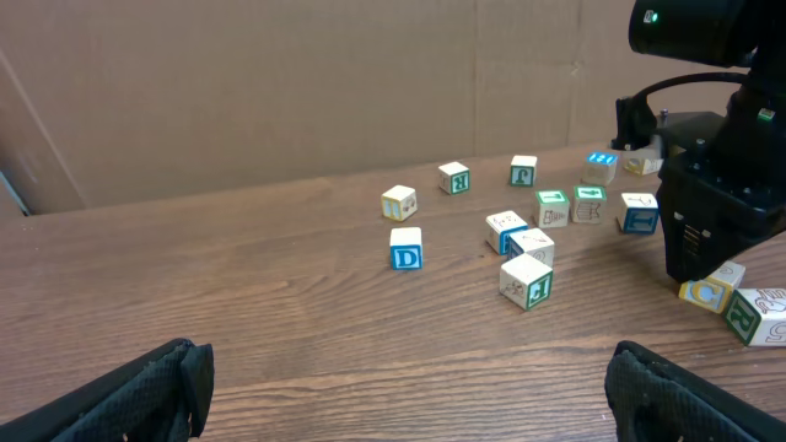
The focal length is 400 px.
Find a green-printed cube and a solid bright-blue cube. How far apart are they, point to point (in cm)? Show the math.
Green-printed cube: at (755, 316), depth ~ 26.8 cm
Solid bright-blue cube: at (603, 160), depth ~ 49.9 cm
Offset in the image plane ~ 14.3 cm
Depth offset = 49.9 - 26.8 = 23.1 cm
Distance = sqrt(offset in the image plane**2 + depth offset**2) = sqrt(14.3**2 + 23.1**2) = 27.2 cm
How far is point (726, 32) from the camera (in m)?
0.217
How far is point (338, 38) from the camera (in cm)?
54.3
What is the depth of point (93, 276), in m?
0.451
